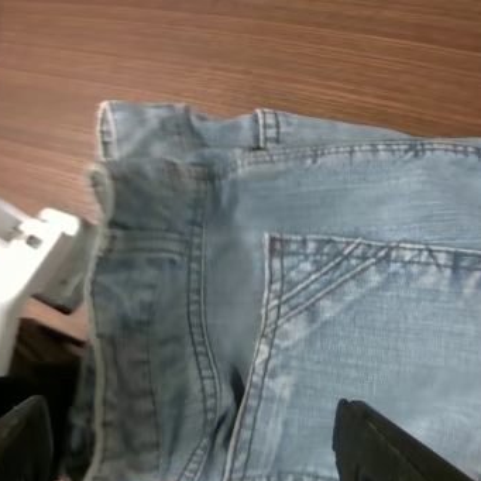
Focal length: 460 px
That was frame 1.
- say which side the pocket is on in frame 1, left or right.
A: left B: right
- B
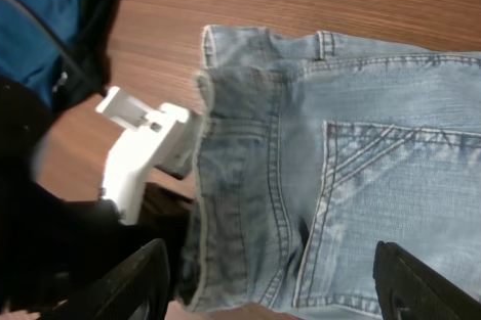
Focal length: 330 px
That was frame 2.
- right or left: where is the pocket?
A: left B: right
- B
